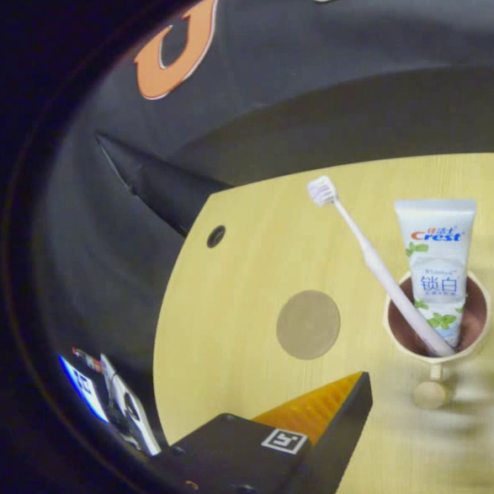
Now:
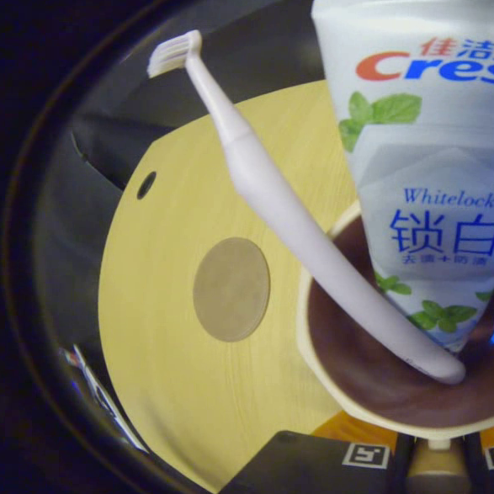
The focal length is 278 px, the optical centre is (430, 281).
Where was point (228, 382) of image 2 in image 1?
[302, 387]
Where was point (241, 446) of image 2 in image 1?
hidden
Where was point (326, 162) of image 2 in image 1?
[376, 243]
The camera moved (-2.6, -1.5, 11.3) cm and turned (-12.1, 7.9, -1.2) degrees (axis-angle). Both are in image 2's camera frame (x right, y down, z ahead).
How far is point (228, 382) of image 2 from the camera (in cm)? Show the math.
Same point in image 1: (302, 387)
Lens distortion: too large to triangulate
Depth ≈ 16.6 cm
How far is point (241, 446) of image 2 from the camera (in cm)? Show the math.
Same point in image 1: hidden, so can't triangulate
Depth ≈ 15.1 cm
